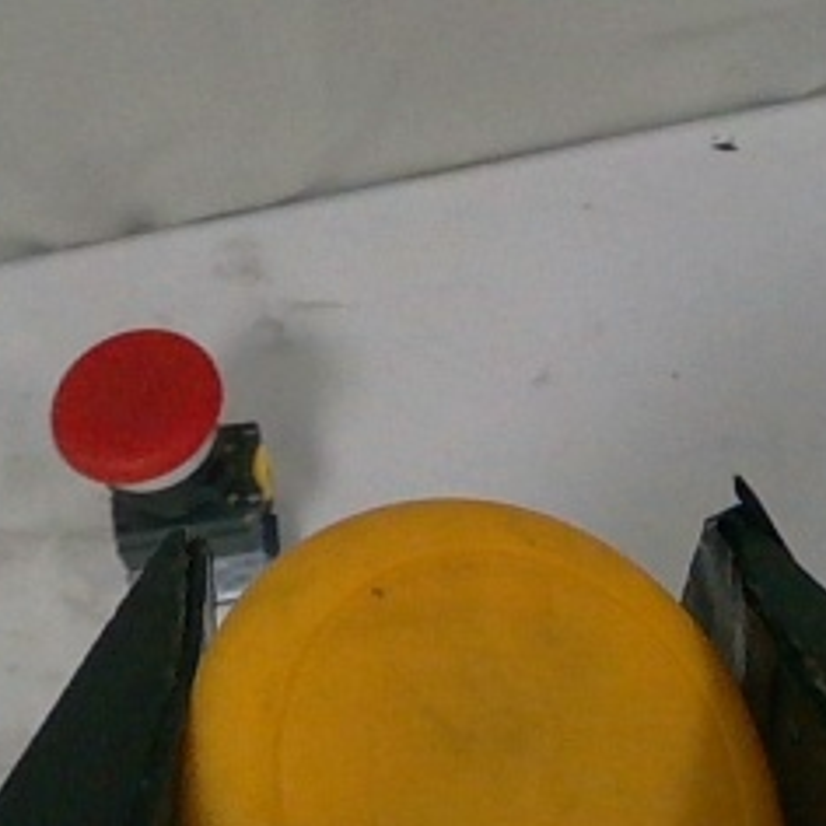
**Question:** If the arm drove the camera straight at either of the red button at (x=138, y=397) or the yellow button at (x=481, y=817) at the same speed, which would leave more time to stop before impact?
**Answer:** the red button

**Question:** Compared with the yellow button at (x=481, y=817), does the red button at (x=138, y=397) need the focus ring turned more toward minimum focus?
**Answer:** no

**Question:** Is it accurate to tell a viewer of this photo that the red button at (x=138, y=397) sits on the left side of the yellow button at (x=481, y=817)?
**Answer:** yes

